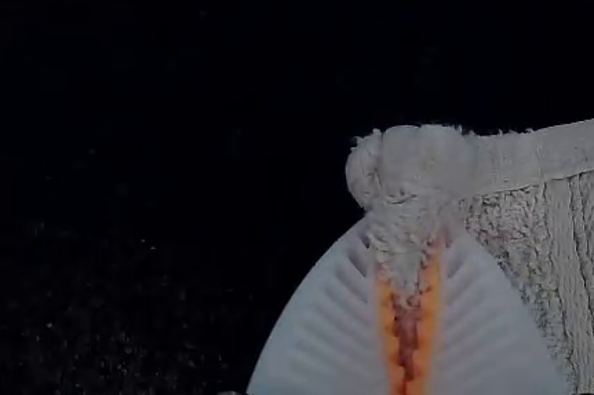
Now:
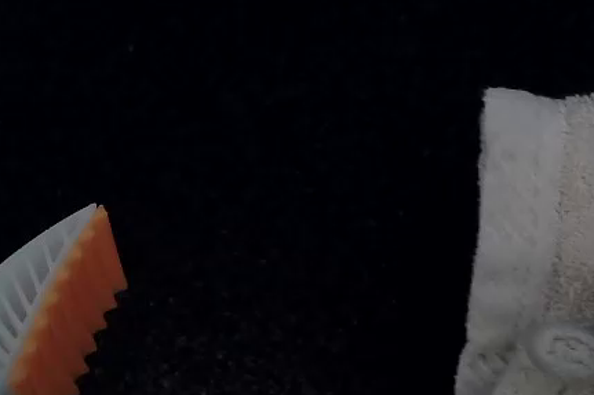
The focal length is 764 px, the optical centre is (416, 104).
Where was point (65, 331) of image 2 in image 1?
on the gripper
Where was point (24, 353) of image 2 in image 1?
on the gripper
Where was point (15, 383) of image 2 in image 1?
on the gripper
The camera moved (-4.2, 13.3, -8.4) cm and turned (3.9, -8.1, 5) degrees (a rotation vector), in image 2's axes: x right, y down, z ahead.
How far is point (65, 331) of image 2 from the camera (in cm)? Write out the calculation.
In image 1: it moves with the camera, so can't triangulate
Depth by eye: about 9.0 cm
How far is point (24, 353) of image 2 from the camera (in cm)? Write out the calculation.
In image 1: it moves with the camera, so can't triangulate
Depth by eye: about 7.9 cm
